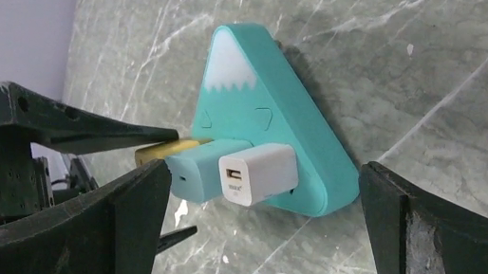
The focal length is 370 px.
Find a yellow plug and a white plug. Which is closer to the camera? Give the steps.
Yellow plug: pixel (159, 151), depth ≈ 24.7 cm
White plug: pixel (257, 173), depth ≈ 19.0 cm
Compare the depths: 19.0 < 24.7
Closer: white plug
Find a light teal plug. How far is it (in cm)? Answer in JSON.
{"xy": [194, 167], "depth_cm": 21.1}
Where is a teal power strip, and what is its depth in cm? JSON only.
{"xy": [253, 100], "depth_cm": 22.5}
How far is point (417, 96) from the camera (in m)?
0.195
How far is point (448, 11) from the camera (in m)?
0.183
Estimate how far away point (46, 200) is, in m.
0.230
